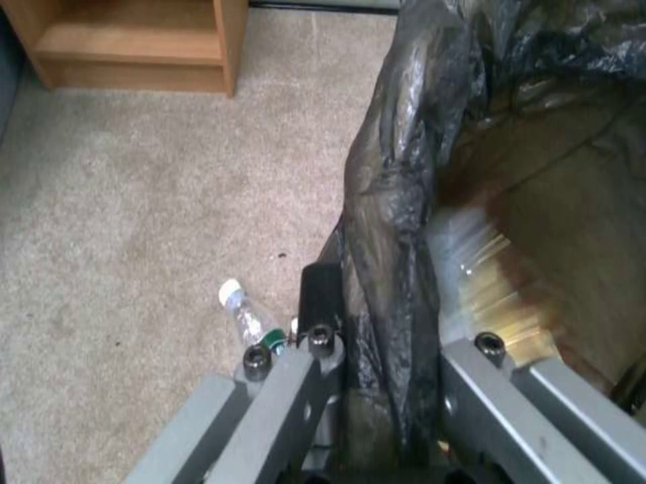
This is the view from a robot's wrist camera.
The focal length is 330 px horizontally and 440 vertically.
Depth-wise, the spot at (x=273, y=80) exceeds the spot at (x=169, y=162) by 15.0 centimeters.
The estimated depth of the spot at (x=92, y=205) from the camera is 62.2 centimeters.
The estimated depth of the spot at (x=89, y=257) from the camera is 57.2 centimeters.
